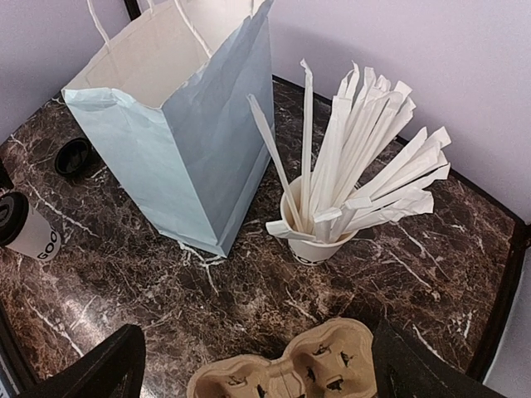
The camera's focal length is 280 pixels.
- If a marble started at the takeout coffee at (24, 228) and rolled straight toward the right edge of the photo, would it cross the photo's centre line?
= yes
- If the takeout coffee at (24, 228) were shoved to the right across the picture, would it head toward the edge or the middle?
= the middle
